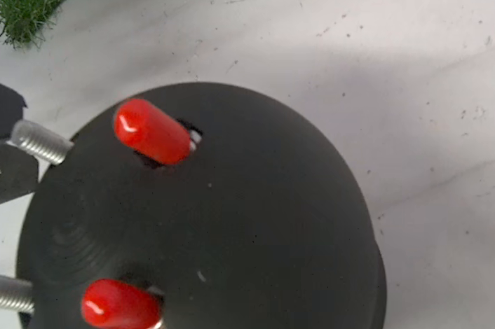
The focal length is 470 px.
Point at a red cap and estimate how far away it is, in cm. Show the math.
Pixel: (146, 131)
Opposite edges: (117, 112), (189, 153)
Size in the image = √((189 − 117)² + (153 − 112)²) = 83 px
Actual size ≈ 2.0 cm
Depth = focal length × actual size ÷ size in the image = 470 × 2.0 ÷ 83 = 11.3 cm
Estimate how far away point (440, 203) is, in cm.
19.9
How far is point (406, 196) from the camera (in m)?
0.207
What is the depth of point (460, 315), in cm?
18.3
